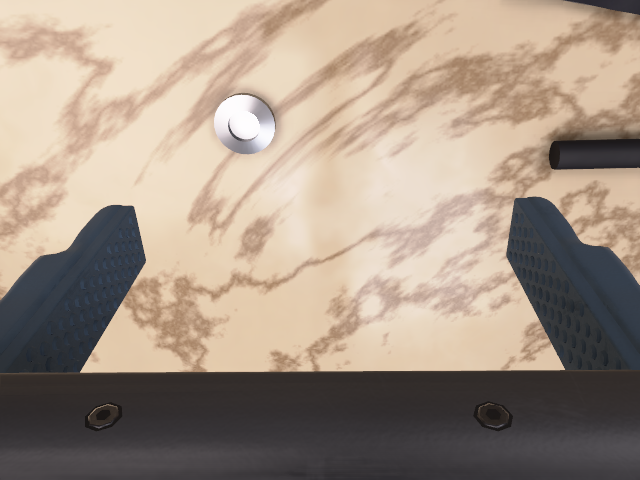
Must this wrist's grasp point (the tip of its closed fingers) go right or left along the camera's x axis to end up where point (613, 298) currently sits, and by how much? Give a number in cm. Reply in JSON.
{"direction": "right", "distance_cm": 5.9}

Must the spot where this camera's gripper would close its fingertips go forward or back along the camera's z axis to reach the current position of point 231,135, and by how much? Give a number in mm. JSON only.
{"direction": "forward", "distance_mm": 175}

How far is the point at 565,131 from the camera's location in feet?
1.111

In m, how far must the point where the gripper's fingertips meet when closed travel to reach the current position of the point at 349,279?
0.236

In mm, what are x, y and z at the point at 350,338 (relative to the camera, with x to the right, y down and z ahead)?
(24, 77, 424)

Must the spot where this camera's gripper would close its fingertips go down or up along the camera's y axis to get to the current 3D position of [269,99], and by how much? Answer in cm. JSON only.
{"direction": "up", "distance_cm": 8.4}

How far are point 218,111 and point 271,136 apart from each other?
0.036 m

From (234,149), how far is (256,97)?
0.036 metres

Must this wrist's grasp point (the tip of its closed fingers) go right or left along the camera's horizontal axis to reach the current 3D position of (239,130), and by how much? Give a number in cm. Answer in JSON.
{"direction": "left", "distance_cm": 5.2}

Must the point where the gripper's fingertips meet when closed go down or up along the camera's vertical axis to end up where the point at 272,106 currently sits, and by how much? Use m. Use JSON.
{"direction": "up", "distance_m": 0.080}

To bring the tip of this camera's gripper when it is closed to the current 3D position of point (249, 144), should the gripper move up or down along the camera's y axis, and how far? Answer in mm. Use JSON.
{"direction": "up", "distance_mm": 57}

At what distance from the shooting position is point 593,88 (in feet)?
1.067

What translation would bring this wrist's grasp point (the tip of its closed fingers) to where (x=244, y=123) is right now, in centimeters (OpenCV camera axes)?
(-4.8, -7.0, 17.6)

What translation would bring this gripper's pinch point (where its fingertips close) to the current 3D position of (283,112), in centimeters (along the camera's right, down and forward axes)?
(-2.3, -7.7, 17.4)

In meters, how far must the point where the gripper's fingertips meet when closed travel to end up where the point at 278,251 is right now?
0.226

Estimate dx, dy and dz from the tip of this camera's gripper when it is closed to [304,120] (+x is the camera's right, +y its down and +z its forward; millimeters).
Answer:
(-10, -72, 176)

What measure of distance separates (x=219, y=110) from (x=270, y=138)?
0.035 metres

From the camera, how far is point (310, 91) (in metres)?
0.331

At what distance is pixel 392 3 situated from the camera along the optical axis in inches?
12.03

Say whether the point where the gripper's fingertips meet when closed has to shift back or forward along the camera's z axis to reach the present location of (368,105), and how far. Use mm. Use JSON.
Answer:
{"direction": "forward", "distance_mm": 170}
